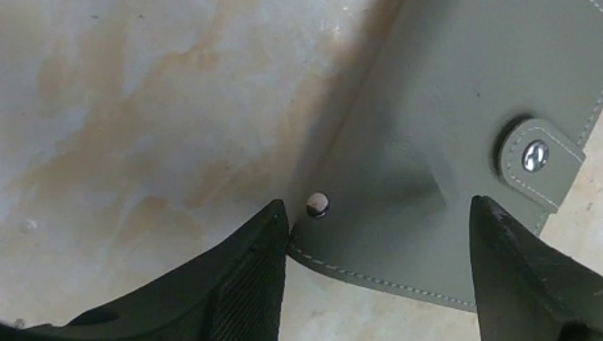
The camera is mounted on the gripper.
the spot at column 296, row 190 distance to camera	0.16 m.
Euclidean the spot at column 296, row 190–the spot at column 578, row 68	0.09 m.
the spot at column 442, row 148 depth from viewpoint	0.15 m.
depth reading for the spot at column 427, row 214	0.15 m.
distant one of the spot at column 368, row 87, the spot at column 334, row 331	The spot at column 334, row 331.
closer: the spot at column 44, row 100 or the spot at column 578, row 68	The spot at column 44, row 100.
